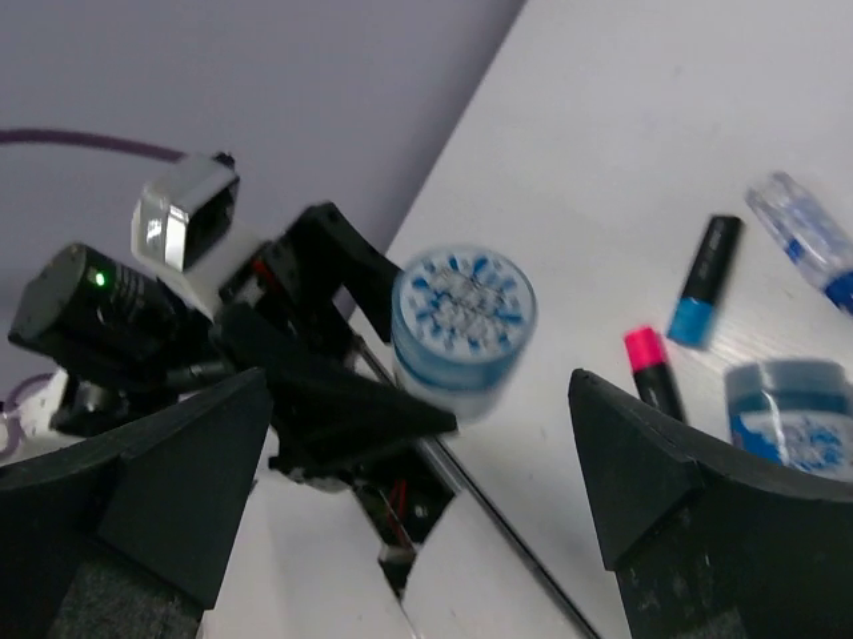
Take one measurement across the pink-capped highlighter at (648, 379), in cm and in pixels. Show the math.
Actual size: about 2.6 cm
Opposite edges: (636, 383), (670, 372)
Size in the image = sqrt((670 - 636)^2 + (383 - 372)^2) = 36 px
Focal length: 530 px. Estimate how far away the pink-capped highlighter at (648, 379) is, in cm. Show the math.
Depth = focal length * actual size / size in the image = 530 * 2.6 / 36 = 38.3 cm
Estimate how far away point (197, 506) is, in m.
0.106
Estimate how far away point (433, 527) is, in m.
0.529
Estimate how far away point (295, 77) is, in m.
0.647
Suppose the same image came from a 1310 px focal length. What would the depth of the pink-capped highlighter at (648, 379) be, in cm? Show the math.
Depth = focal length * actual size / size in the image = 1310 * 2.6 / 36 = 94.6 cm
